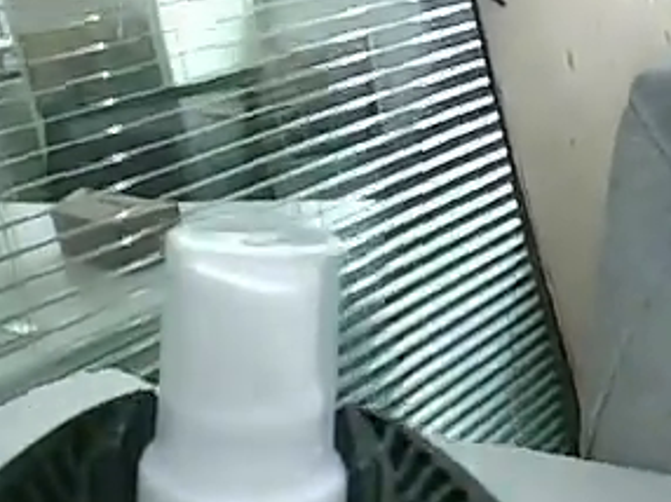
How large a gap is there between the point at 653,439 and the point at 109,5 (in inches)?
23.23

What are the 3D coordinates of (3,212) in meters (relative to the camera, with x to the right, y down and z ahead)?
(-0.266, -0.031, 0.834)

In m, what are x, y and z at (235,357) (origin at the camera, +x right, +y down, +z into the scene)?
(-0.011, 0.012, 0.115)

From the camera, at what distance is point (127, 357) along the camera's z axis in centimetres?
92.4

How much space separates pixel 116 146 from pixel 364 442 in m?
0.82

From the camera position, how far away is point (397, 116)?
3.954ft

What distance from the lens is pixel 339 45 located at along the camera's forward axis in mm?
1133

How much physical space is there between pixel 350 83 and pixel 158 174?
11.27 inches

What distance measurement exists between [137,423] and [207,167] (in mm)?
881

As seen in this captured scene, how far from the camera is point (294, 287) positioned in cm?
11.5

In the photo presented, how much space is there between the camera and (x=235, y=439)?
0.12m

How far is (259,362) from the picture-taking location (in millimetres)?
116

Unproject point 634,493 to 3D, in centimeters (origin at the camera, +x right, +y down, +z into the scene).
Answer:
(14.7, 12.0, 53.2)

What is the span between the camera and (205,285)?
4.51 inches

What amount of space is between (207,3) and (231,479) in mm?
919

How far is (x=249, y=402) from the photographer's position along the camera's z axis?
4.57 inches

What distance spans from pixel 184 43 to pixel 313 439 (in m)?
0.89

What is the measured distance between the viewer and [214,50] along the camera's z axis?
100.0cm
